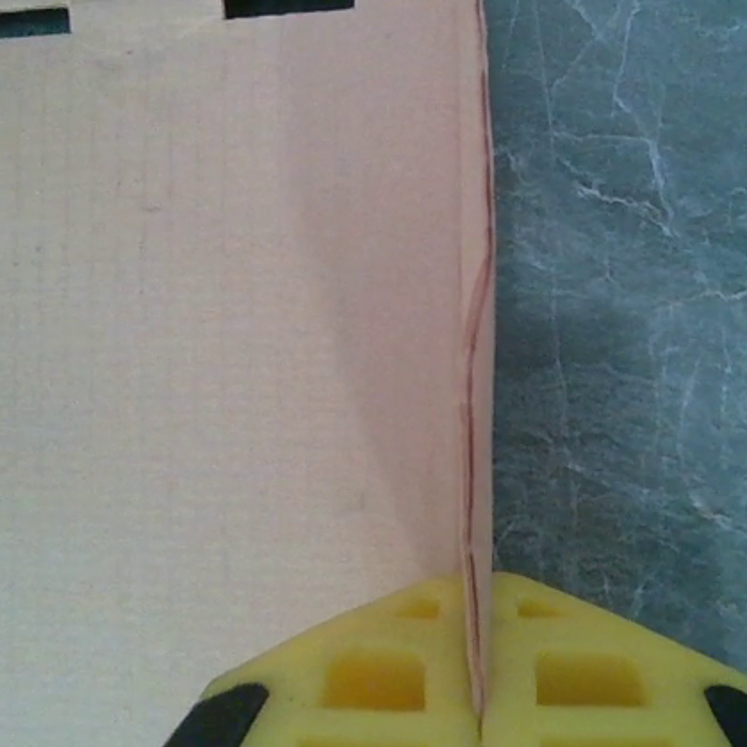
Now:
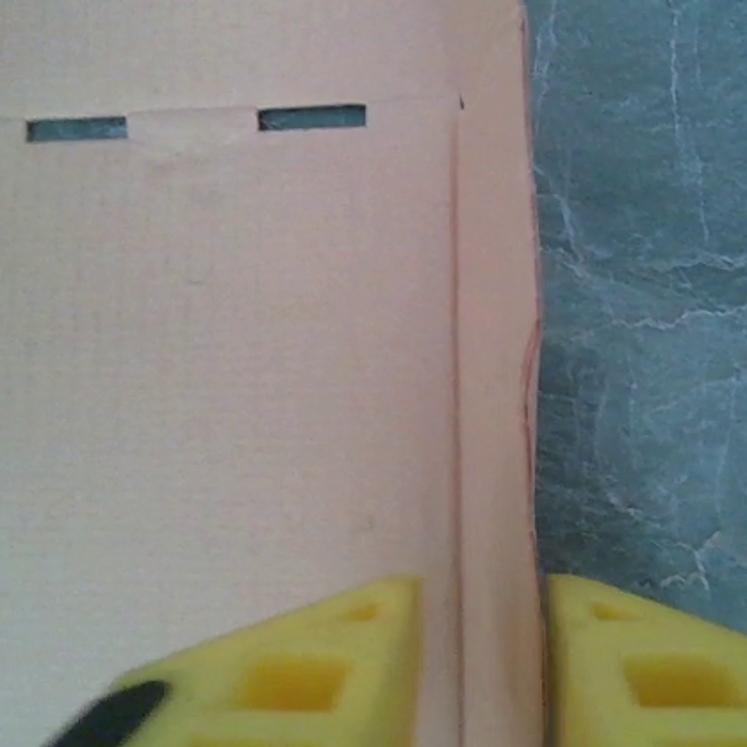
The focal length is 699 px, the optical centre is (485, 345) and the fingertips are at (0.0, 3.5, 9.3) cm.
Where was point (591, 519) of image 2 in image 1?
[669, 525]
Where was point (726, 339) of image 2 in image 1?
out of view
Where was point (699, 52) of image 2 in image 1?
out of view
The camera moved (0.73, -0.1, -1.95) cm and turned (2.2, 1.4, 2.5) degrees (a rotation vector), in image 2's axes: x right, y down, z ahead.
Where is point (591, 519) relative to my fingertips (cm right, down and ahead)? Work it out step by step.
In image 1: (669, 525)
Lens distortion: small
With the camera's turn undone = (669, 525) rotated by (-2.2, -1.4, -2.5) degrees = (661, 545)
Shift in x = 661 − 591 = 70 px
Pixels from centre = 661 − 485 = 176 px
Depth = (focal length × move right − pixels from centre × move ahead) / shift = (699 × 0.73 − 176 × (-1.95)) / 70 = (510.27 − (-343.2)) / 70 = 853.47 / 70 = 12.2 cm
Right of the camera = (x − centre x) × depth / focal length = (591 − 485) × 12.2 / 699 = 1.9 cm
Down from the camera = (y − centre y) × depth / focal length = (519 − 345) × 12.2 / 699 = 3.0 cm
Offset = (right, down, depth) − fingertips = (1.9, 3.0, 12.2) − (0.0, 3.5, 9.3) = (1.9, -0.5, 2.9) cm
Is that point where the fingertips would close? no
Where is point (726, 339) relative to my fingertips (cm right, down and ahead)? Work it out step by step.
In image 1: out of view, so can't triangulate
Depth by eye ≈ 12.2 cm
Right of the camera = (x − centre x) × depth / focal length = (726 − 485) × 12.2 / 699 = 4.2 cm
Down from the camera = (y − centre y) × depth / focal length = (339 − 345) × 12.2 / 699 = -0.1 cm
Offset = (right, down, depth) − fingertips = (4.2, -0.1, 12.2) − (0.0, 3.5, 9.3) = (4.2, -3.6, 2.9) cm
Is that point where the fingertips would close? no
